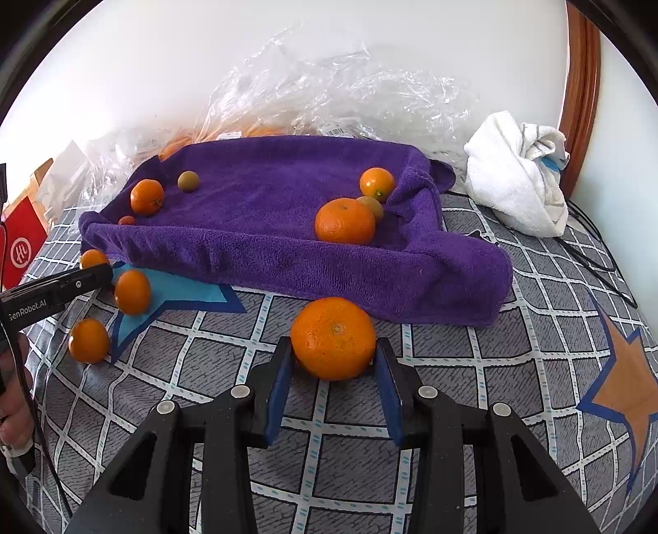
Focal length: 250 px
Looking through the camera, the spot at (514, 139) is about 19.3 cm away.
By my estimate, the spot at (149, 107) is 34.5 cm from the camera.
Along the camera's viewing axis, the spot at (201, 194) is 24.6 cm out.
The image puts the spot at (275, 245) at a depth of 13.9 cm.
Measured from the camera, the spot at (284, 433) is 10.1 cm away.
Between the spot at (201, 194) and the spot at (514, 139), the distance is 35.5 cm.
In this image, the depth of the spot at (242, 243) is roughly 14.2 cm.
